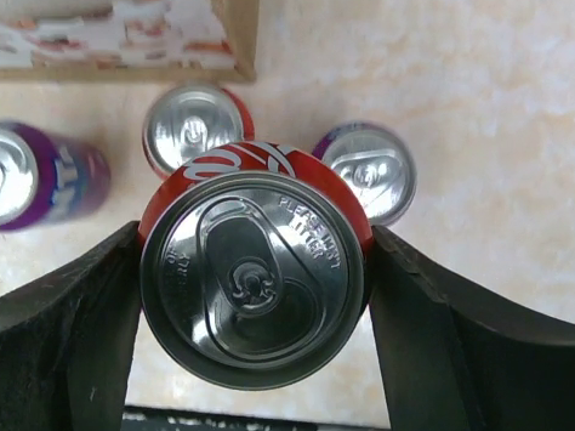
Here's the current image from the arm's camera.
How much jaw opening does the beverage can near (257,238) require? Approximately 54 mm.
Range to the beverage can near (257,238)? Approximately 113 mm.
